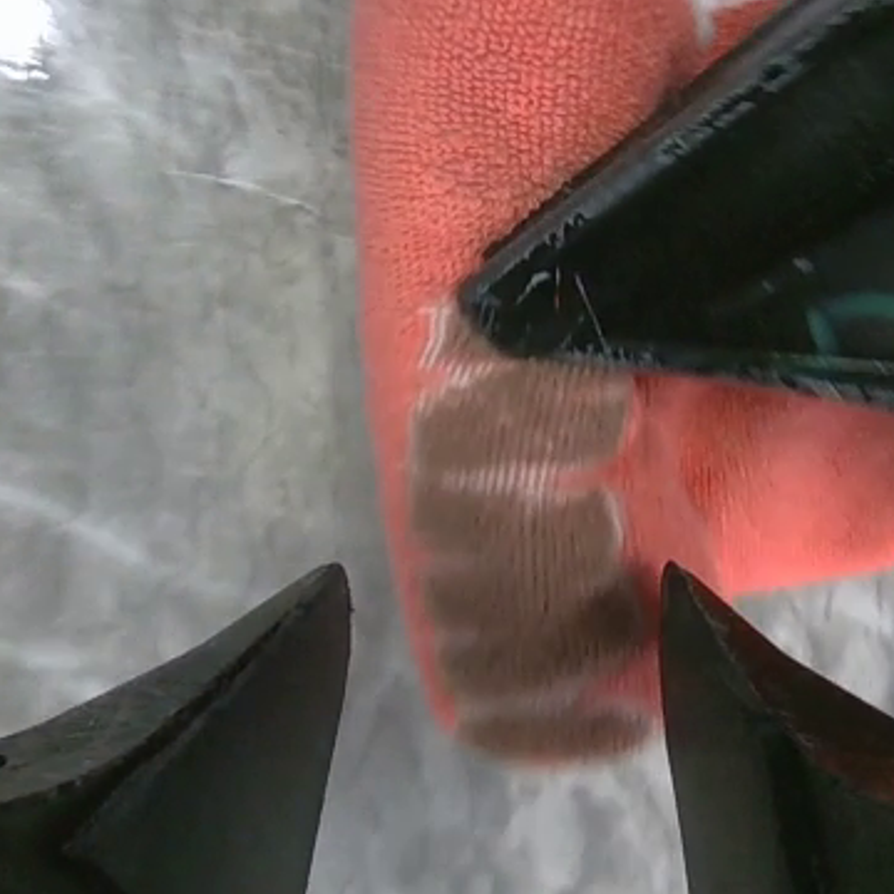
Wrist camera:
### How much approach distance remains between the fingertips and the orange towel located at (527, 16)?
5.3 centimetres

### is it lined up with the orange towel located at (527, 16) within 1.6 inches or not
no

